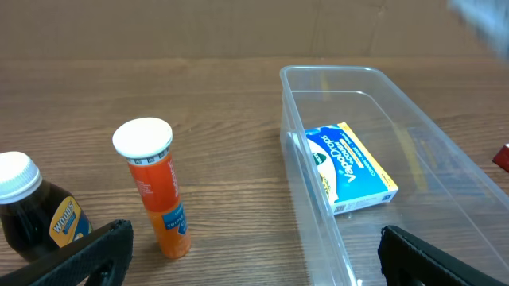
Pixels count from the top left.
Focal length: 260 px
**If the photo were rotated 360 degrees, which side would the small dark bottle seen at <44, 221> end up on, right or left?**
left

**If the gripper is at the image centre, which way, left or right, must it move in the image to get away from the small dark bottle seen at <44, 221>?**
right

